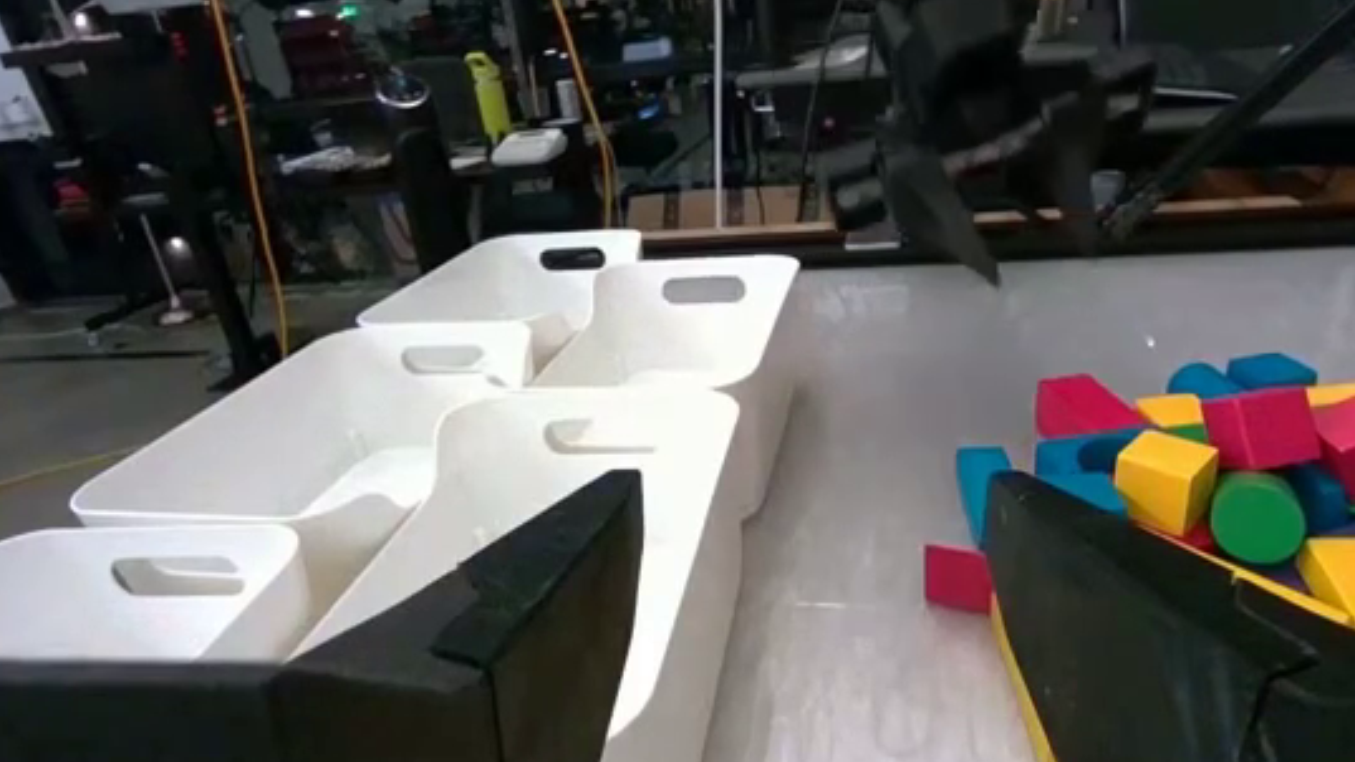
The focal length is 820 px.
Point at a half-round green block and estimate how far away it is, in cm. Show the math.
Pixel: (1255, 515)
Edge pixels: (1256, 473), (1256, 563)
Apparent span = 563 − 473 = 90 px
True span ≈ 3.4 cm
Distance = focal length × true span ÷ apparent span = 820 × 3.4 ÷ 90 = 31.0 cm
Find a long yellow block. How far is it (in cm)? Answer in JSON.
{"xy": [1346, 563], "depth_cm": 28.4}
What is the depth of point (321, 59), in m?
3.204
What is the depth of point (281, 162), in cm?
282.0
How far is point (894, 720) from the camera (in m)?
0.289
